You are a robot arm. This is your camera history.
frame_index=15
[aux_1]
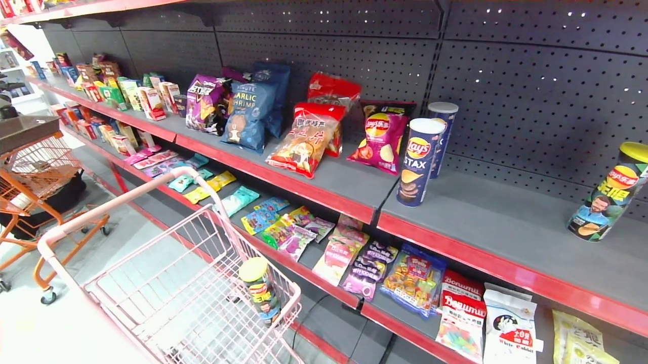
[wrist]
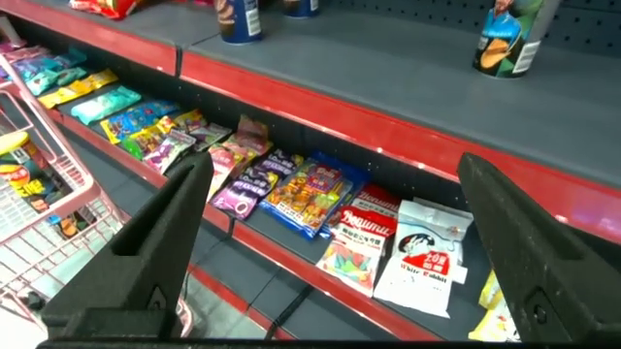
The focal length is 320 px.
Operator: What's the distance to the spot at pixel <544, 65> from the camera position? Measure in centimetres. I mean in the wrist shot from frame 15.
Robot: 42.1
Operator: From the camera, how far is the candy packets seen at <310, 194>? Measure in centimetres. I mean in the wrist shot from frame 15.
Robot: 76.3
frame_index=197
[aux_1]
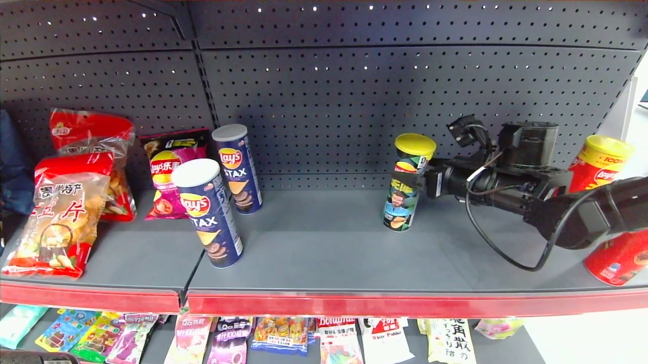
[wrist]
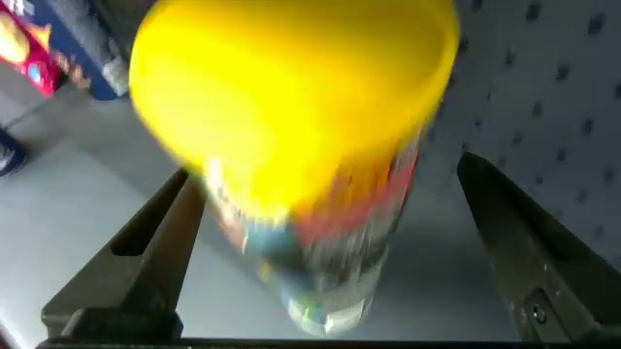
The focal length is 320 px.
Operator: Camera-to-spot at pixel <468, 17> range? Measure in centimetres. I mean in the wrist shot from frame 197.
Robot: 17.0
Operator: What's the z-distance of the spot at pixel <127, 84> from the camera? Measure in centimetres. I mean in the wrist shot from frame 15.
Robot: 126.2
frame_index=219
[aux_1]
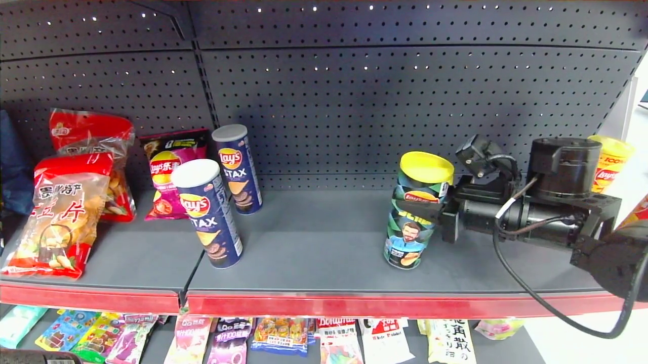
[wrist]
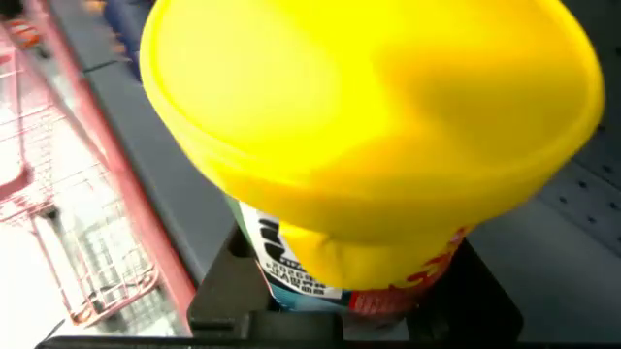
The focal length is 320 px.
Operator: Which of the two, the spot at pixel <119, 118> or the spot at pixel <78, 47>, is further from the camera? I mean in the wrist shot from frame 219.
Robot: spot at pixel <78, 47>
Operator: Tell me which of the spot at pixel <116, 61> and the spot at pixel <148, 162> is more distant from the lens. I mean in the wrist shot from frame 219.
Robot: spot at pixel <116, 61>
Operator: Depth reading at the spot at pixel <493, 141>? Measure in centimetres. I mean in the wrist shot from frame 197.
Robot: 20.9
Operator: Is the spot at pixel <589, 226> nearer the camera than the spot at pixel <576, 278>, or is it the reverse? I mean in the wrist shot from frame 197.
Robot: spot at pixel <576, 278>
